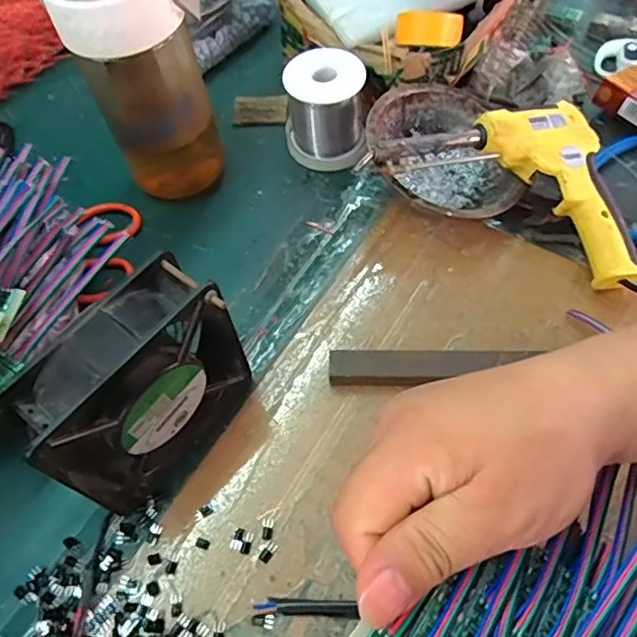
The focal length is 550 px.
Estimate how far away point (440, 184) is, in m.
0.40
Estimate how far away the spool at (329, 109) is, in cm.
47.5
